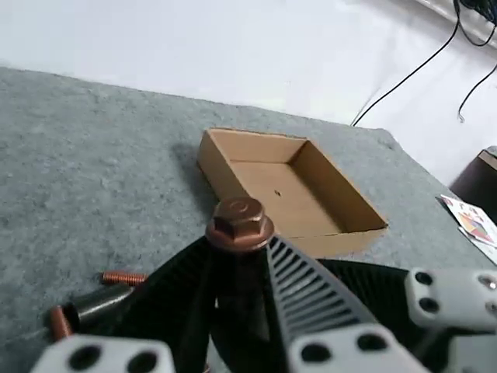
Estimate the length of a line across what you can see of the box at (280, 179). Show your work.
True size: about 20.0 cm
Edge pixels: (205, 131), (372, 238)
Size in the image = sqrt((372 - 205)^2 + (238 - 131)^2) = 198 px
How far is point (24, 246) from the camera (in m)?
0.227
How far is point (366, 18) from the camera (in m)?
0.549
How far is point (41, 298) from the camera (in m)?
0.206
